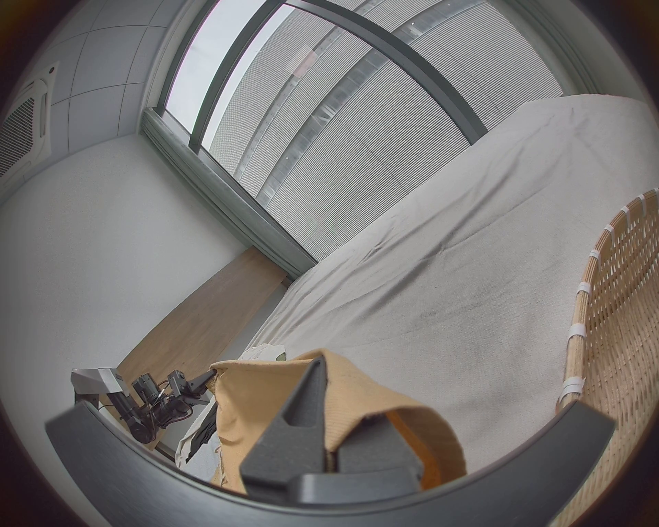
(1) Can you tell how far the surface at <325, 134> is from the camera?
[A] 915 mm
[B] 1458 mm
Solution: A
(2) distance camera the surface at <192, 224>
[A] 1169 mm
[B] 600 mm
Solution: A
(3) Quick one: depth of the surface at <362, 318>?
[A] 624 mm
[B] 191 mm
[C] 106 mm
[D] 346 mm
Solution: D
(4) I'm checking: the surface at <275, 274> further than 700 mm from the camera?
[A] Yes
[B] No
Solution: A
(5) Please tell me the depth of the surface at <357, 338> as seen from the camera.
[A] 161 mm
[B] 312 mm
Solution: B
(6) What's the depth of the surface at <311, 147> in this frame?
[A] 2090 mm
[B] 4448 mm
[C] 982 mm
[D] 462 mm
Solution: C
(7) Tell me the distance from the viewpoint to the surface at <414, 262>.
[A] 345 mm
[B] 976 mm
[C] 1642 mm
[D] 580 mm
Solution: A
